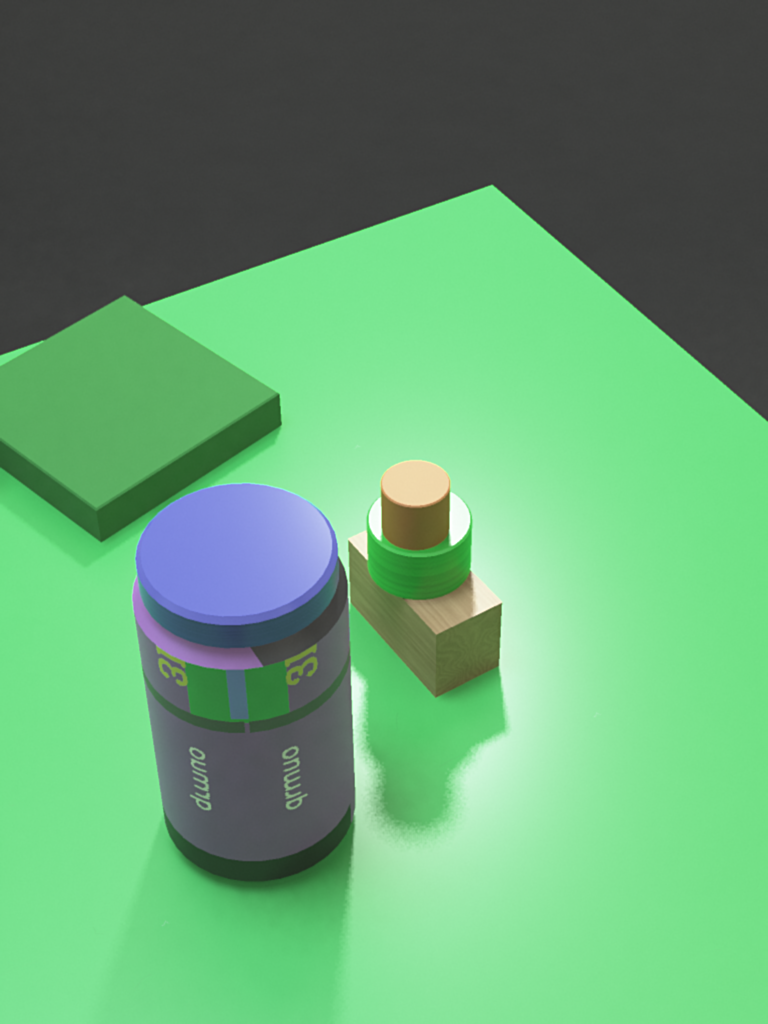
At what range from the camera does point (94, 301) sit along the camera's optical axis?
7.492ft

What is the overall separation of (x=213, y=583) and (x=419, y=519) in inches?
5.22

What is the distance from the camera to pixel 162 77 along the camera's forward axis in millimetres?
2677

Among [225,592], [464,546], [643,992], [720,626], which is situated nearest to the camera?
[225,592]

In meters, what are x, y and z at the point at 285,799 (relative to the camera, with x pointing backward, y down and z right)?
(-0.659, 0.102, -0.035)

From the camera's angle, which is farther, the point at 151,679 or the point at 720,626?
the point at 720,626

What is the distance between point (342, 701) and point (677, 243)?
1798 mm

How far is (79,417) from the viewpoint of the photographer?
0.861 meters

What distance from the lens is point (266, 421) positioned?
2.874ft

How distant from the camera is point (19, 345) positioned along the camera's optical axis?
222.1cm

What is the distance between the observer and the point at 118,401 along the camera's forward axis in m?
0.869

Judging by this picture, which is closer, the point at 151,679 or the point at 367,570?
the point at 151,679

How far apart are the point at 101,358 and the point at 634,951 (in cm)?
39.4

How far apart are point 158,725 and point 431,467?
157 millimetres

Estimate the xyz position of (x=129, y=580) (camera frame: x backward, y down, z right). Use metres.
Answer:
(-0.812, 0.030, -0.111)

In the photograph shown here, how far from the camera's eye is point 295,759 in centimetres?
64.7

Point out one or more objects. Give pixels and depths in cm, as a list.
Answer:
- box (124,416): 86.1 cm
- cylinder (415,505): 71.5 cm

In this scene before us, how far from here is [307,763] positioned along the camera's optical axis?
652 millimetres
